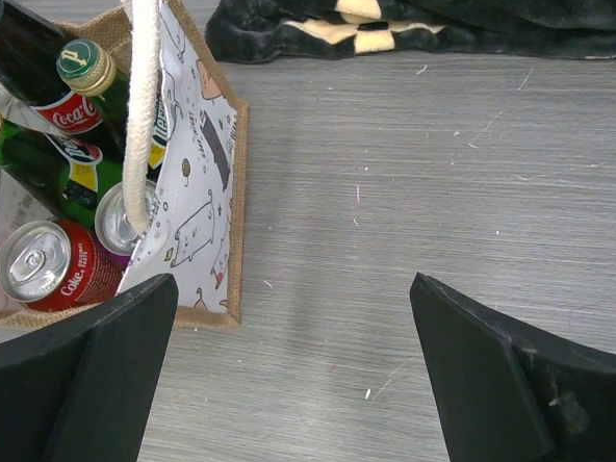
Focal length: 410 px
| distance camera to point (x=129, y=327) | 11.0 centimeters. |
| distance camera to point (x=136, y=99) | 16.1 centimeters. |
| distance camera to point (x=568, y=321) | 32.5 centimeters. |
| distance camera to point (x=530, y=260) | 33.9 centimeters. |
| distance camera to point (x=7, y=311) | 25.9 centimeters. |
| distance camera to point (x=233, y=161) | 39.1 centimeters. |
